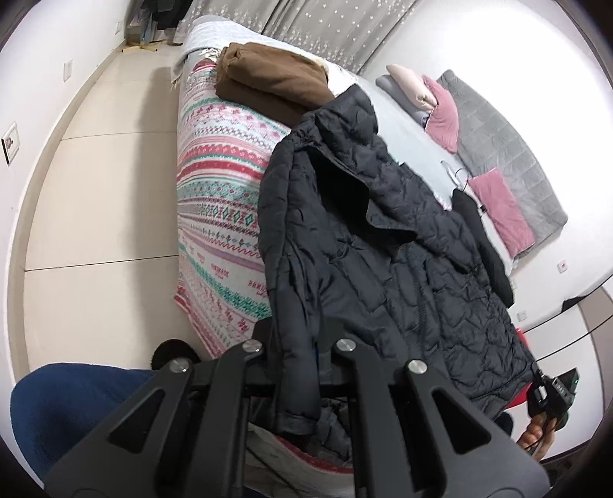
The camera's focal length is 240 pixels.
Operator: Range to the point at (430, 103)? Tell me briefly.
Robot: The camera sees the point at (430, 103) at a depth of 1.322 m.
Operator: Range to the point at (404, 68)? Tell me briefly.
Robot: The camera sees the point at (404, 68) at a depth of 1.414 m.
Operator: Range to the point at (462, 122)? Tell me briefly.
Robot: The camera sees the point at (462, 122) at a depth of 1.489 m.
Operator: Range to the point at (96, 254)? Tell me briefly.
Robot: The camera sees the point at (96, 254) at a depth of 0.507 m.
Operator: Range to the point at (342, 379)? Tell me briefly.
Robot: The camera sees the point at (342, 379) at a depth of 0.068 m.
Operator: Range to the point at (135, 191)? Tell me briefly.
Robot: The camera sees the point at (135, 191) at a depth of 0.660 m.
